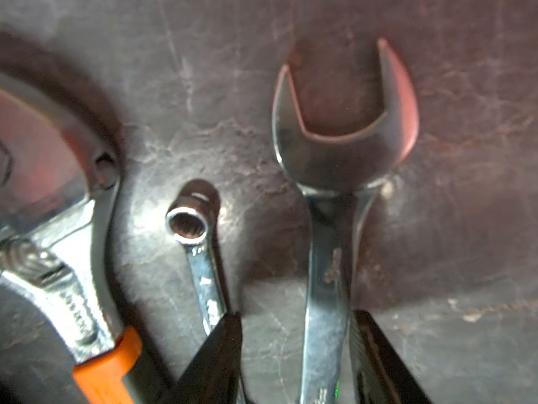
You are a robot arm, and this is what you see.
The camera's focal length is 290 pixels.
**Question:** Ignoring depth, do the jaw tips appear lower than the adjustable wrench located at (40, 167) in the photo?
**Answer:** yes

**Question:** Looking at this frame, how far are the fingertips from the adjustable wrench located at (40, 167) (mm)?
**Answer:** ~83mm

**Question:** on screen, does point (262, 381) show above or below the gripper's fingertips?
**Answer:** below

